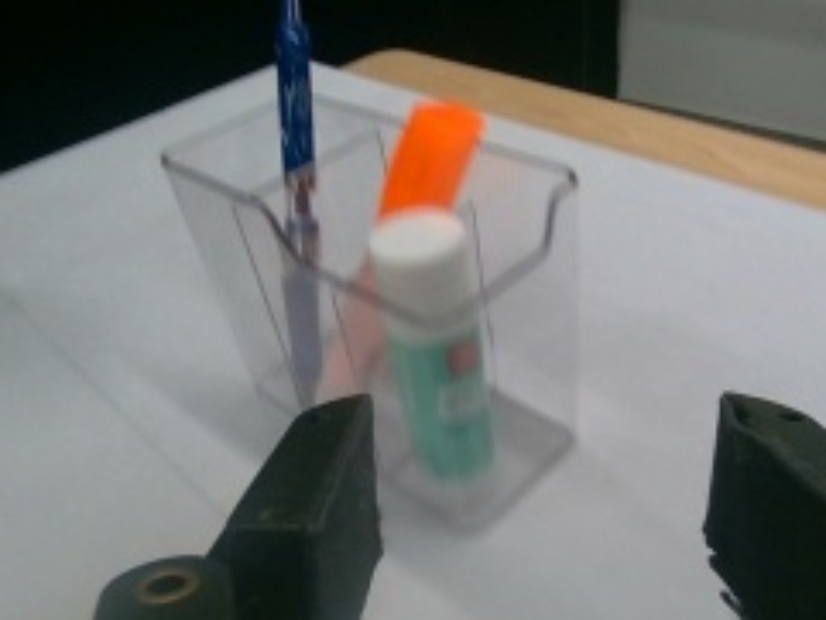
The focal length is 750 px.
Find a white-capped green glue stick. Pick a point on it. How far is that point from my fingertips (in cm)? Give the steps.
Where the fingertips would meet: pixel (537, 453), depth: about 11.2 cm
White-capped green glue stick: pixel (433, 337), depth: about 18.3 cm
Forward = object depth - fingertip depth = 18.3 - 11.2 = 7.1 cm
Right of the fingertips: about -2.0 cm
Down from the fingertips: about -2.4 cm
Straight-line distance = sqrt(forward^2 + right^2 + down^2) = sqrt(7.1^2 + (-2.0)^2 + (-2.4)^2) = 7.8 cm
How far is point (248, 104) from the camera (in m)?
0.538
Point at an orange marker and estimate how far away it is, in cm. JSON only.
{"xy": [430, 162], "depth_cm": 21.3}
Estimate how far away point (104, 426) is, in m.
0.299
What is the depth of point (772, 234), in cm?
35.2
